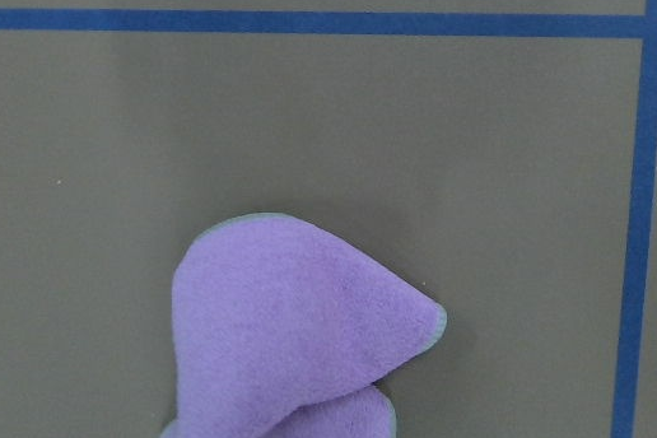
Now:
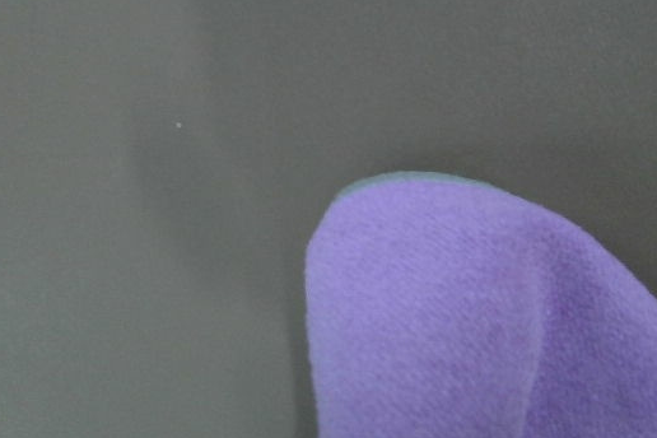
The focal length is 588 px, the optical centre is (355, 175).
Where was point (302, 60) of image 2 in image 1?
[147, 143]
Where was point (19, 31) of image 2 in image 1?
out of view
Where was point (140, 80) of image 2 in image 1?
[35, 148]
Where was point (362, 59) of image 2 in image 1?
[185, 145]
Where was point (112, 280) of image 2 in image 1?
[5, 286]
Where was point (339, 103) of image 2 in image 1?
[170, 172]
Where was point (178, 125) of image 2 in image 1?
[60, 179]
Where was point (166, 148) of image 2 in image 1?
[50, 194]
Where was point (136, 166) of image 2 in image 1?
[28, 206]
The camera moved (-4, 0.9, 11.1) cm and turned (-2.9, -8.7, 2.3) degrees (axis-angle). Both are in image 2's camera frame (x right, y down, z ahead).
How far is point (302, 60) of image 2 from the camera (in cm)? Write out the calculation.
In image 1: (147, 143)
Lens distortion: small
Without the rotation = (147, 143) rotated by (2.9, 8.7, -2.3) degrees = (241, 121)
Shift in x = 241 − 302 = -61 px
Pixels from centre = 241 − 355 = -114 px
Depth = (focal length × move right − pixels from centre × move ahead) ÷ shift = (588 × (-4) − (-114) × 11.1) ÷ (-61) = (-2352 − (-1265.4)) ÷ (-61) = -1086.6 ÷ (-61) = 17.8 cm
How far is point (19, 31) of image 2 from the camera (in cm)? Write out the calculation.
In image 1: out of view, so can't triangulate
Depth by eye ≈ 20.2 cm
